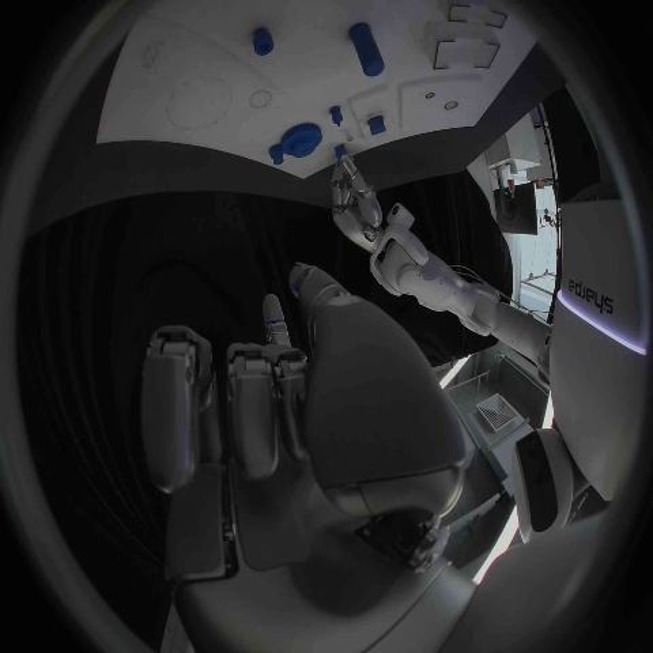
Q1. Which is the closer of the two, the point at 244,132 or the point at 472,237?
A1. the point at 244,132

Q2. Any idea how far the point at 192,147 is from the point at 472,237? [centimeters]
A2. 171.8 centimeters

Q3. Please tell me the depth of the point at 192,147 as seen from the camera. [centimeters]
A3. 14.5 centimeters

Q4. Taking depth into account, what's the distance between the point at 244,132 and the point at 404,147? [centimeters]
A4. 34.7 centimeters

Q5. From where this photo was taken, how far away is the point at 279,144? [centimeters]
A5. 21.8 centimeters

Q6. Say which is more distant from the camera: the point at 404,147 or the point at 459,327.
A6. the point at 459,327

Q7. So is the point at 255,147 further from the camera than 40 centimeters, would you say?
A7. no

